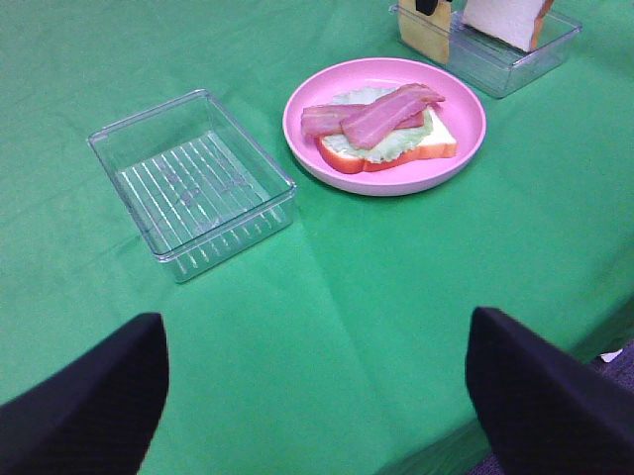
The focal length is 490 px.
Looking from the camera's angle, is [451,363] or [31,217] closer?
[451,363]

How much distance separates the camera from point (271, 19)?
0.723 meters

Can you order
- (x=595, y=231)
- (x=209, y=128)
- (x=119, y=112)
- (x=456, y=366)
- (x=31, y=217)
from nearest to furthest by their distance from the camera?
(x=456, y=366), (x=595, y=231), (x=31, y=217), (x=209, y=128), (x=119, y=112)

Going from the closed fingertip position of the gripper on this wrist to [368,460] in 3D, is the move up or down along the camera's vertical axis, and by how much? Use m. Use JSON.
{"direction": "down", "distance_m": 0.132}

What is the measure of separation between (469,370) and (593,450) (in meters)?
0.049

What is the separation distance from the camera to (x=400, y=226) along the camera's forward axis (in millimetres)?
458

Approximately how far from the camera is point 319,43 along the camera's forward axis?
0.675 m

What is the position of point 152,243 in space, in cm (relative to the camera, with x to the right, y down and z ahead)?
(-13.4, 2.3, 40.5)

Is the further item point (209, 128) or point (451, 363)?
point (209, 128)

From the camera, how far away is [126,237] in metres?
0.465

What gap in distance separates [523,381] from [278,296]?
33.1cm

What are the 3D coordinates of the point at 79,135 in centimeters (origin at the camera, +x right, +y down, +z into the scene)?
(-27.1, -9.3, 56.9)

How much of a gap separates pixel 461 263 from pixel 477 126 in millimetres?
159

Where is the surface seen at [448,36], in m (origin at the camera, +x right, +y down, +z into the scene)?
(0.158, -0.213, 0.584)

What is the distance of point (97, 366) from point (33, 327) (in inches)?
14.87

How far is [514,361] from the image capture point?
0.096m

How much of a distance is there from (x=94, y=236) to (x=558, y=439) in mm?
461

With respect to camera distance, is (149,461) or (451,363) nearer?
(149,461)

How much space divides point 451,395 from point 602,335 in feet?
0.512

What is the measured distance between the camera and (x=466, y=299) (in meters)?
0.405

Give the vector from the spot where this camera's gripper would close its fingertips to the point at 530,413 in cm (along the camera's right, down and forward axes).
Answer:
(4.0, 0.5, -2.9)

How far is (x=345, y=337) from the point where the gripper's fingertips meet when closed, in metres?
0.276

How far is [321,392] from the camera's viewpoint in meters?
0.360

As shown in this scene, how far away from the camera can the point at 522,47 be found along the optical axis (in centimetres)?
62.7

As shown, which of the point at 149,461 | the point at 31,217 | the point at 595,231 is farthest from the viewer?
the point at 31,217

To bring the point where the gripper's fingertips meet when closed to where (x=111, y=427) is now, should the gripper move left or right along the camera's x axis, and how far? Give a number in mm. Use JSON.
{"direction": "left", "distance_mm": 37}

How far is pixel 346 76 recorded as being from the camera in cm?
58.0
